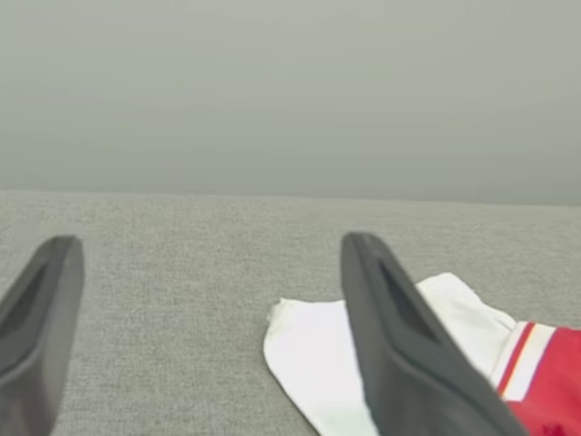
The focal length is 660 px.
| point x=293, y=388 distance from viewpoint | 30.8 centimetres |
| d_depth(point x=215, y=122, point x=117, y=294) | 34.7 centimetres |
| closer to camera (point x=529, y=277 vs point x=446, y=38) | point x=529, y=277 |
